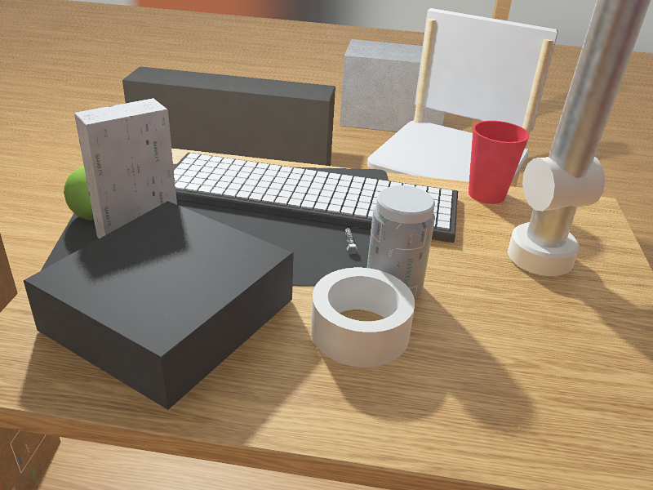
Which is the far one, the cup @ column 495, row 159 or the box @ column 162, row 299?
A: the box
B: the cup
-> B
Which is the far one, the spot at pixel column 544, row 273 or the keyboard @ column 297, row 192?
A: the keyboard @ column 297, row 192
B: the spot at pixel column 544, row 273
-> A
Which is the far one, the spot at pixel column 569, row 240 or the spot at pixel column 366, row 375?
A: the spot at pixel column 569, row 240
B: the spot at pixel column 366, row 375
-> A
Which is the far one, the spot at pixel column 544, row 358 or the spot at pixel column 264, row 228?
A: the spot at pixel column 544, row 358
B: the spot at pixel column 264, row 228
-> B
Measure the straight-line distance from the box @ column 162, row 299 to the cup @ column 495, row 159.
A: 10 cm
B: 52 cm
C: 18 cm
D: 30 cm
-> B
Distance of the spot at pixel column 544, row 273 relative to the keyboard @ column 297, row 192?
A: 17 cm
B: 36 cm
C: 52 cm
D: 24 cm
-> B
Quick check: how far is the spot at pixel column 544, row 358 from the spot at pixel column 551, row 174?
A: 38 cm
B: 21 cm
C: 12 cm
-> B
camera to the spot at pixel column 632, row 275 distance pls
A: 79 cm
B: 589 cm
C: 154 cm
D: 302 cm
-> A
